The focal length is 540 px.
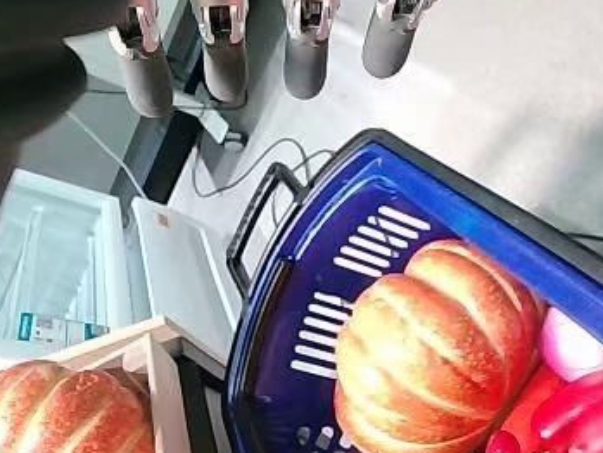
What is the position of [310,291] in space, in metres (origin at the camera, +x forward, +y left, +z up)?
(0.588, -0.008, -0.069)

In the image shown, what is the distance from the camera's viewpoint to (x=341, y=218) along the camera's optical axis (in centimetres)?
54.4

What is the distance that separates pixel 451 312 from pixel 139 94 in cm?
40.2

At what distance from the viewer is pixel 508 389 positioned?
510 mm

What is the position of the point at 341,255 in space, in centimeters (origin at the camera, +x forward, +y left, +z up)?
(57.4, -4.1, -3.0)

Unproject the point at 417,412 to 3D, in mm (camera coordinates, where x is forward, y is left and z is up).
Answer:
(489, -100, -163)

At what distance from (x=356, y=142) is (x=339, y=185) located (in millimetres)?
44

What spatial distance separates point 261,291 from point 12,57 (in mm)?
530

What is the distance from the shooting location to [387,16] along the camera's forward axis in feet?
0.539

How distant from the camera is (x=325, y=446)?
56.9cm

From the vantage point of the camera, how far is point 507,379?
1.663ft

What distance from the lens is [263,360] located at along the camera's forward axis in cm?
58.9

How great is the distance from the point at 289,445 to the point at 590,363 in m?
0.283

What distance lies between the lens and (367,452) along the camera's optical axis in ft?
1.712

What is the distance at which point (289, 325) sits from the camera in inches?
23.22

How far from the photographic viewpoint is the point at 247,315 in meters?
0.584
